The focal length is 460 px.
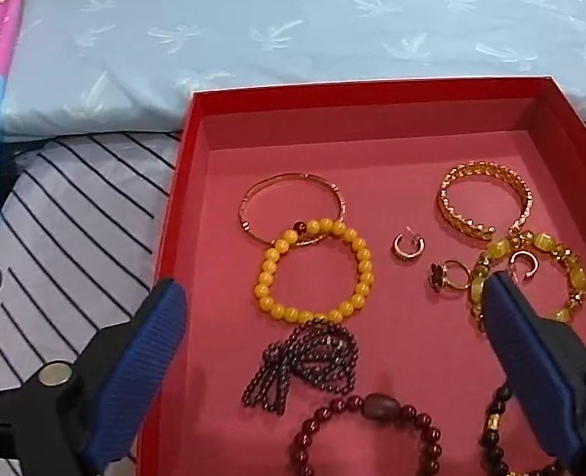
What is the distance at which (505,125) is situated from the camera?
0.959 feet

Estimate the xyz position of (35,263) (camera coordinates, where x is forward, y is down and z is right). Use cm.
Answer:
(26.1, 2.3, -16.5)

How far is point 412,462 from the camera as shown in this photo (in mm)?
185

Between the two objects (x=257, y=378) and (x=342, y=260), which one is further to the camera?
(x=342, y=260)

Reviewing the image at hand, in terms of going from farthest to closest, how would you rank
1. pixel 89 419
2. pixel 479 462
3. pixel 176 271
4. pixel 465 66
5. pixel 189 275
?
pixel 465 66
pixel 189 275
pixel 176 271
pixel 479 462
pixel 89 419

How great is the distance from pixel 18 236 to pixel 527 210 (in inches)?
12.82

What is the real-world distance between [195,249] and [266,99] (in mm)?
101

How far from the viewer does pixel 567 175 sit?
0.253 meters

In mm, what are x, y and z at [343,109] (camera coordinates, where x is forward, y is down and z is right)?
(280, -81, 32)

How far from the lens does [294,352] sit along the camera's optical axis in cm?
21.3

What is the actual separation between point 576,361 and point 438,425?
136 millimetres

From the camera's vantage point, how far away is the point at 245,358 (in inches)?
8.74

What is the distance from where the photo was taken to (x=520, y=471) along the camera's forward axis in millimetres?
173

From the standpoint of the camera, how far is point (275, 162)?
0.295 m

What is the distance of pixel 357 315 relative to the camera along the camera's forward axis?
23.2cm

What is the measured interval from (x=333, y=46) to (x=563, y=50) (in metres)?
0.191

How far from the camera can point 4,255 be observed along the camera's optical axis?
0.263m

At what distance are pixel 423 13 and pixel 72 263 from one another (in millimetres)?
329

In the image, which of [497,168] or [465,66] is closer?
[497,168]

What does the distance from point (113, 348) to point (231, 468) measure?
0.133 m

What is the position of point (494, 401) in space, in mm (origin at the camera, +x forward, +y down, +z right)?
(193, 81, 91)

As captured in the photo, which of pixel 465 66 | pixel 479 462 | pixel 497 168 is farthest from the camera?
pixel 465 66

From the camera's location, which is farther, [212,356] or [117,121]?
[117,121]
